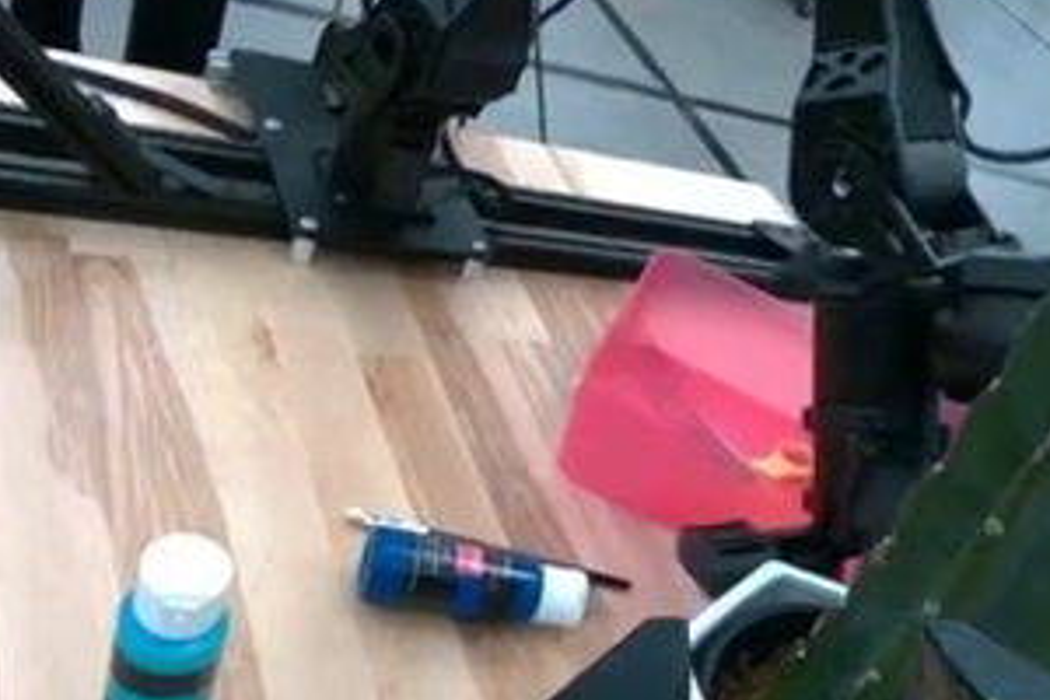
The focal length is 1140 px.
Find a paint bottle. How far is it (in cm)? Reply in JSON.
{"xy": [173, 624], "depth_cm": 35.8}
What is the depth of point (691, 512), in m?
0.618
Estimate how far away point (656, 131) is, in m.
3.359
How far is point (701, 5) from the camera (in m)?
4.394
